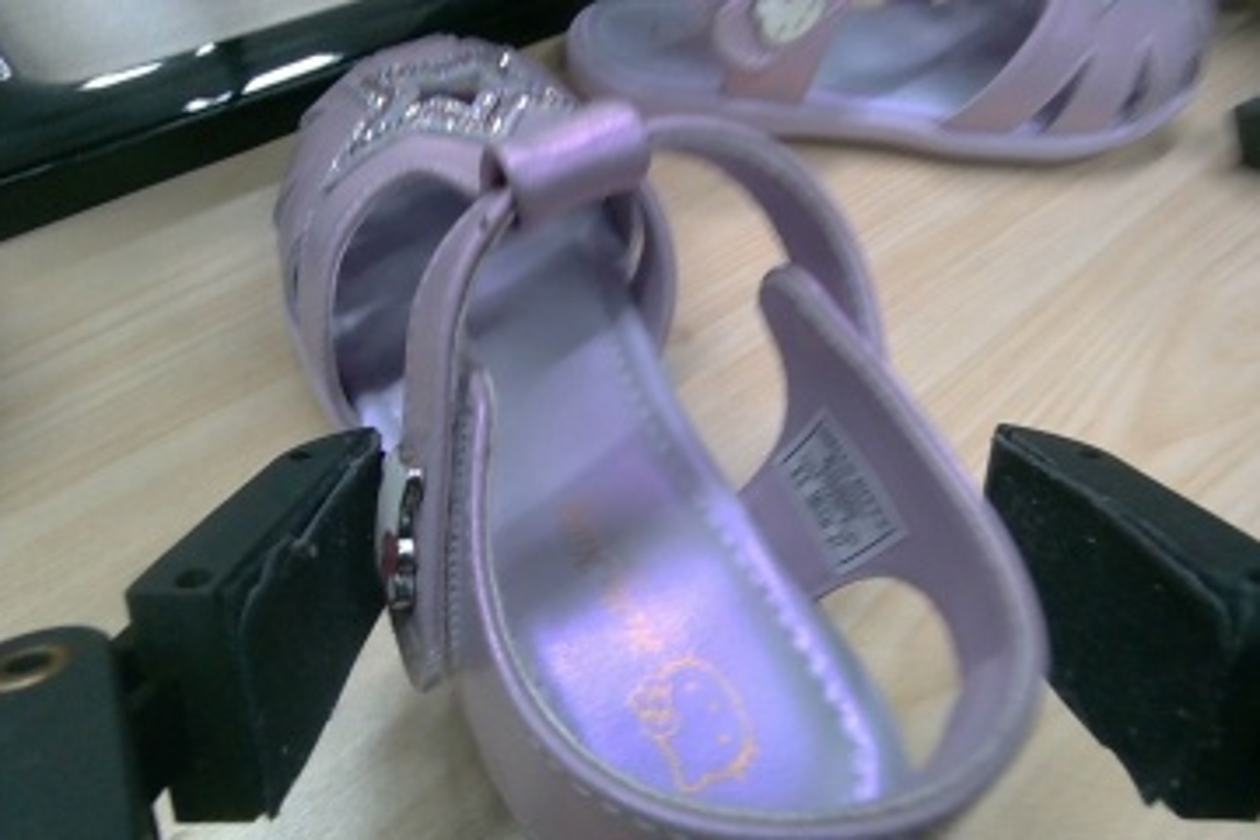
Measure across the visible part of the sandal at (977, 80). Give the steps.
Physical size: about 16.6 cm
Edges: (575, 80), (1195, 80)
Size in pixels = 1195 - 575 = 620 px
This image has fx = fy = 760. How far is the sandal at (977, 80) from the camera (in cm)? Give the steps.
Distance = focal length * physical size / size in pixels = 760 * 16.6 / 620 = 20.3 cm
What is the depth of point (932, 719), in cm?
12.2
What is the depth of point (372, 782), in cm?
11.2
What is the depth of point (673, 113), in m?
0.197
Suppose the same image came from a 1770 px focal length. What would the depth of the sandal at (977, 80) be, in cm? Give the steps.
Distance = focal length * physical size / size in pixels = 1770 * 16.6 / 620 = 47.4 cm
